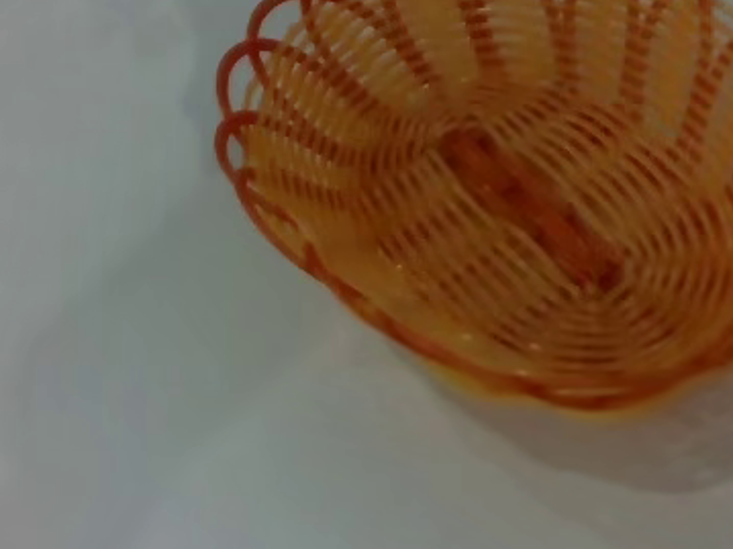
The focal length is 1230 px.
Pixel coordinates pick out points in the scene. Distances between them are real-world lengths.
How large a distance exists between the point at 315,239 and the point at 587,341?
0.076m

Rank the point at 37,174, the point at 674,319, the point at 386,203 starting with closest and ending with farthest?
the point at 674,319
the point at 386,203
the point at 37,174

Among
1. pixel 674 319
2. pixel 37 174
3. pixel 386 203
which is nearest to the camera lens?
pixel 674 319

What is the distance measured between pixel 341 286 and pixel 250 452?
0.214ft

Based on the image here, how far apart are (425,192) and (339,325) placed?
0.046m

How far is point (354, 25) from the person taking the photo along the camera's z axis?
382 millimetres

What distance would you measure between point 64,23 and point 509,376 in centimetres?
29.7

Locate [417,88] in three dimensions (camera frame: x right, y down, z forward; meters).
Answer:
(0.016, -0.057, 0.383)

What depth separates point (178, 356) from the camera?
1.212ft

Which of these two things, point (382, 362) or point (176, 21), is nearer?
point (382, 362)

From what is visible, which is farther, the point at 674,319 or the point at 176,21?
the point at 176,21

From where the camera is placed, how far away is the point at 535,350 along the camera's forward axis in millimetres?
313

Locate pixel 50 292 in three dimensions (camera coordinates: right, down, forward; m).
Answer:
(-0.100, 0.006, 0.402)

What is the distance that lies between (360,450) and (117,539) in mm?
69

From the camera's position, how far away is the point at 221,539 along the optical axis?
32.3 centimetres

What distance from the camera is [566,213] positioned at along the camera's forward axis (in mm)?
337

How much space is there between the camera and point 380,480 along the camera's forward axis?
32.1cm

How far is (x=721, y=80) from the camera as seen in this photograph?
32.4 centimetres

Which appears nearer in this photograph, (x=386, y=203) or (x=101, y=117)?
(x=386, y=203)

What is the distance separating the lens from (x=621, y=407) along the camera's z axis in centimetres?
27.3

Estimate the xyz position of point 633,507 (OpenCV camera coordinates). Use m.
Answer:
(0.065, 0.057, 0.295)

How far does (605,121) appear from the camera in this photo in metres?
0.353

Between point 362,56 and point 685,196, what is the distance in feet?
0.368
